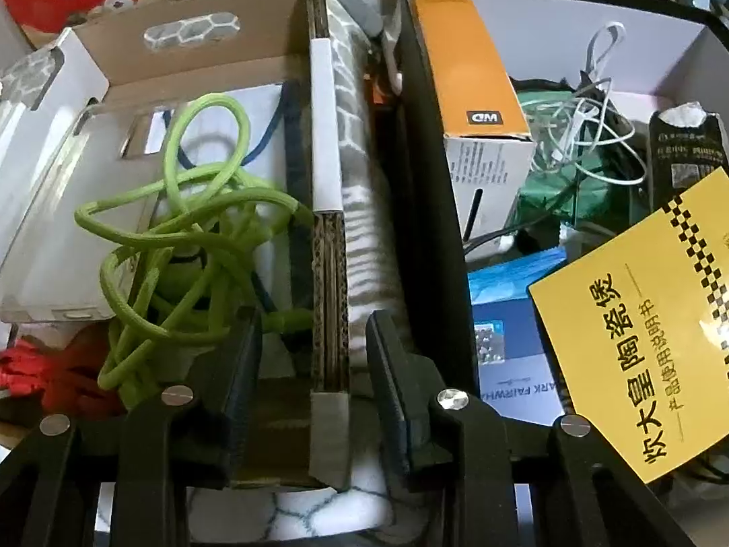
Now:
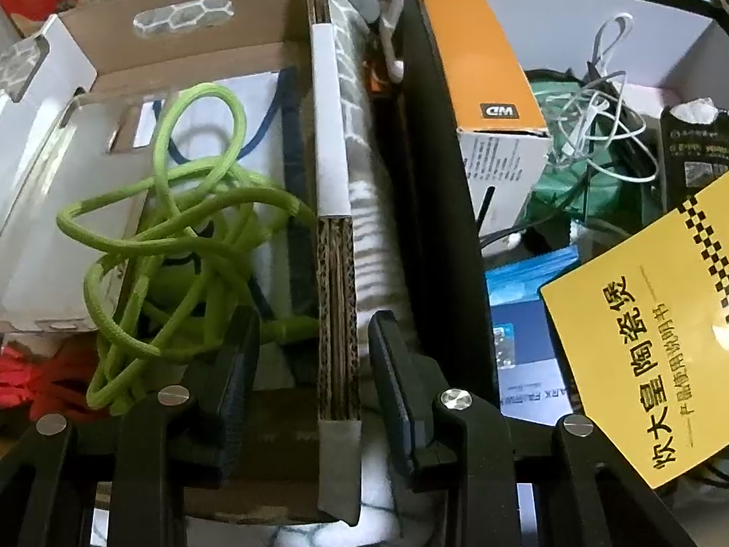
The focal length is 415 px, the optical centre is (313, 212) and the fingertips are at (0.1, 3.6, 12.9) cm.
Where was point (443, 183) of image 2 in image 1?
[434, 187]
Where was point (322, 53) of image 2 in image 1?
[319, 66]
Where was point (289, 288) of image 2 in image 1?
[289, 284]
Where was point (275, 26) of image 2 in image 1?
[279, 41]
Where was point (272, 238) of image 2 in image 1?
[274, 237]
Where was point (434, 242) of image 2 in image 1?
[426, 243]
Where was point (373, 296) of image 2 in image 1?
[368, 291]
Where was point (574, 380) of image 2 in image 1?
[563, 375]
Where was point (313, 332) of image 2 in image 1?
[309, 322]
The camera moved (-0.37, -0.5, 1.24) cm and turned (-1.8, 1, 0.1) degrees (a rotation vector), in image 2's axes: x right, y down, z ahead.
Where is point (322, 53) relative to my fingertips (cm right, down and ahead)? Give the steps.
In image 1: (319, 66)
Lens distortion: small
With the camera's turn undone = (319, 66) rotated by (1.8, -1, -0.1) degrees = (312, 51)
Shift in x = 312 - 322 = -10 px
Pixels from centre = 312 - 313 = -1 px
Depth = (focal length * move right - pixels from centre * move ahead) / shift = (415 * (-0.37) - (-1) * 1.24) / (-10) = (-153.55 - (-1.24)) / (-10) = -152.31 / (-10) = 15.2 cm
Right of the camera: about 0.3 cm
Down from the camera: about -6.2 cm
From the fingertips = (right, down, depth) - fingertips = (0.3, -6.2, 15.2) - (0.1, 3.6, 12.9) = (0.2, -9.8, 2.3) cm
If I closed now, would that point be between the fingertips? no
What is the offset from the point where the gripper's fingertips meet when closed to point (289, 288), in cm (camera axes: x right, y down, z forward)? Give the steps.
In image 1: (289, 284)
Lens distortion: small
With the camera's turn undone = (289, 284) rotated by (1.8, -1, -0.1) degrees = (282, 271)
Shift in y = 271 - 288 = -17 px
Pixels from centre = 271 - 212 = 59 px
Depth = (focal length * move down - pixels from centre * move ahead) / shift = (415 * (-0.5) - 59 * 1.24) / (-17) = (-207.5 - 73.16) / (-17) = -280.66 / (-17) = 16.5 cm
Right of the camera = (x - centre x) * depth / focal length = (289 - 313) * 16.5 / 415 = -1.0 cm
Down from the camera = (y - centre y) * depth / focal length = (288 - 212) * 16.5 / 415 = 3.0 cm
From the fingertips = (right, down, depth) - fingertips = (-1.0, 3.0, 16.5) - (0.1, 3.6, 12.9) = (-1.1, -0.6, 3.6) cm
If I closed now, would that point be between the fingertips? no
